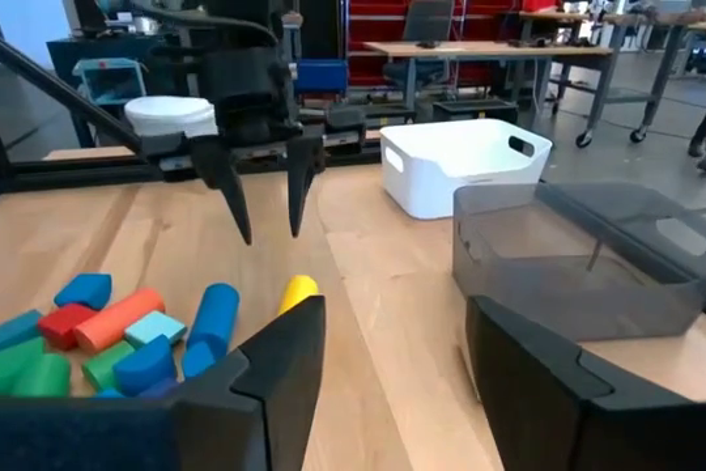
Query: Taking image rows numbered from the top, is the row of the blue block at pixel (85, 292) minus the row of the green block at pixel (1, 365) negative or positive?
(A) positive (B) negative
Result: (B)
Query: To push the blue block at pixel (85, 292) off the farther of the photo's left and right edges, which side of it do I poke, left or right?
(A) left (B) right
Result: (A)
